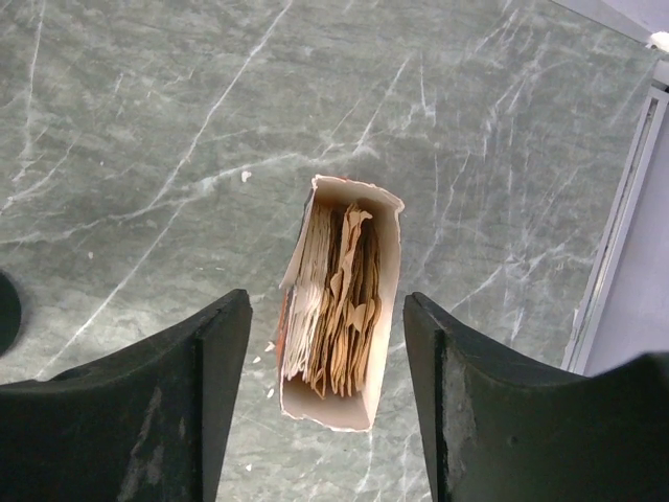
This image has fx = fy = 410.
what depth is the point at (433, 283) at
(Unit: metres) 0.376 metres
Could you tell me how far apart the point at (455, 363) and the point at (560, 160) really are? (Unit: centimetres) 37.5 centimetres
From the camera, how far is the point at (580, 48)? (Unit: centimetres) 39.2 centimetres
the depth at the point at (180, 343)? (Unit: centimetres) 9.3 centimetres
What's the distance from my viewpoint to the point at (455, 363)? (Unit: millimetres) 84 millimetres
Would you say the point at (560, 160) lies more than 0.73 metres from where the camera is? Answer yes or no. no
